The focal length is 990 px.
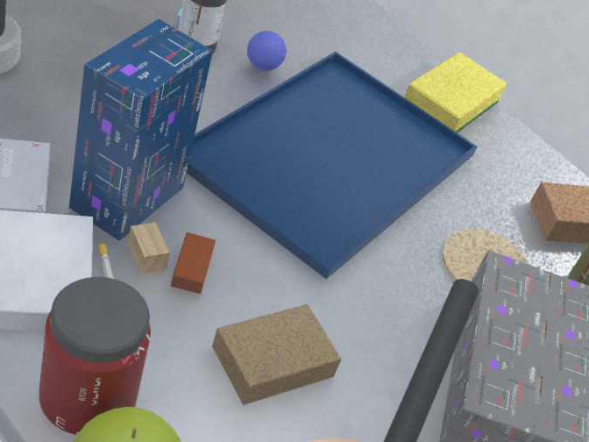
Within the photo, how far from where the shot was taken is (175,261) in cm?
90.8

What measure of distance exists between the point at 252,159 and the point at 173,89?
20.7 cm

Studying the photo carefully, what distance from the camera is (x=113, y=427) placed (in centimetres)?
69.0

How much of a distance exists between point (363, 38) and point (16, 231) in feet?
1.811

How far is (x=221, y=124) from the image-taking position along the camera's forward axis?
3.424 ft

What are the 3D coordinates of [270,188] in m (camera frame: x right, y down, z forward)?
(-0.024, -0.032, 1.001)

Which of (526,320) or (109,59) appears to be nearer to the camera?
(109,59)

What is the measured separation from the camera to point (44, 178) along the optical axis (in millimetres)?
904

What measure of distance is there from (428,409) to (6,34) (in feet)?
1.932

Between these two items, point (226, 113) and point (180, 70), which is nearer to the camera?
point (180, 70)

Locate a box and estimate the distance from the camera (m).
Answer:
[137, 126], 0.813 m

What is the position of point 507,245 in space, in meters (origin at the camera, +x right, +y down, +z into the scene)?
(0.221, 0.026, 1.023)

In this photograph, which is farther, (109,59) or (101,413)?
(109,59)

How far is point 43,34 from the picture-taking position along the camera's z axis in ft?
3.582

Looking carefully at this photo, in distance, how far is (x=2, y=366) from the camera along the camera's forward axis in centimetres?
79.0

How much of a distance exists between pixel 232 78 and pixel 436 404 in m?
0.452

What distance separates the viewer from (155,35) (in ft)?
2.805

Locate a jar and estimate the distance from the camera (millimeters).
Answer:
(93,351), 688 millimeters

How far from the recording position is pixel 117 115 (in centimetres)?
81.9
